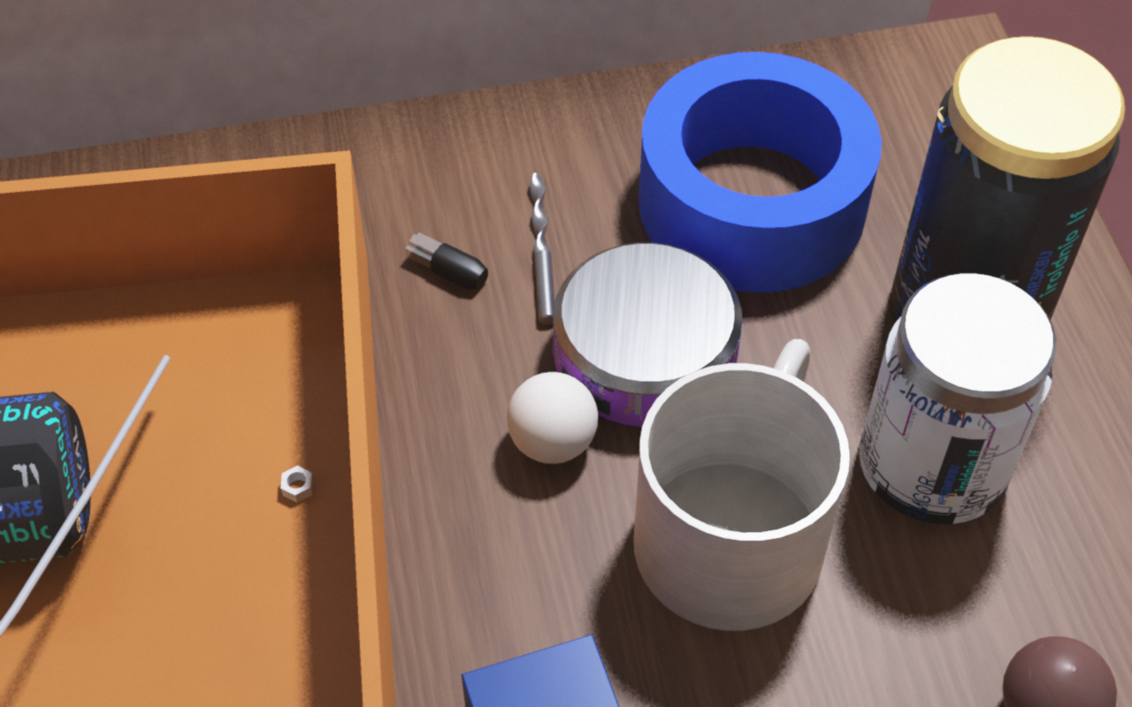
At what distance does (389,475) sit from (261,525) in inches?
2.35

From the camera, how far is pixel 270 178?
72.8 cm

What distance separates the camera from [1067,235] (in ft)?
2.217

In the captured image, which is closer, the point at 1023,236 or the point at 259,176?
the point at 1023,236

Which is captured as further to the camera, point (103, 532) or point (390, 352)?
point (390, 352)

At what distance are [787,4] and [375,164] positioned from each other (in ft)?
1.001

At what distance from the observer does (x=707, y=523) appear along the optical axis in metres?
0.699

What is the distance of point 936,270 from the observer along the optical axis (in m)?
0.709

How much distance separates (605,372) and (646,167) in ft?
0.381

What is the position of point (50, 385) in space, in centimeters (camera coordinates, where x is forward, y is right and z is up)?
(74.3, -23.5, -1.5)

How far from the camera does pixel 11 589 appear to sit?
2.239 feet

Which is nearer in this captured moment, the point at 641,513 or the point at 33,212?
the point at 641,513

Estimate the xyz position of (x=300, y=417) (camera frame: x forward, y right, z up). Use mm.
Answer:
(733, -120, -29)

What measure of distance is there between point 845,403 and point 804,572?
0.373ft

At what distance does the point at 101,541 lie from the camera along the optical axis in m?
0.696

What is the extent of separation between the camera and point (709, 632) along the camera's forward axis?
2.212 feet

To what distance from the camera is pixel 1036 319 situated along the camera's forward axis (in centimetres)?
64.2
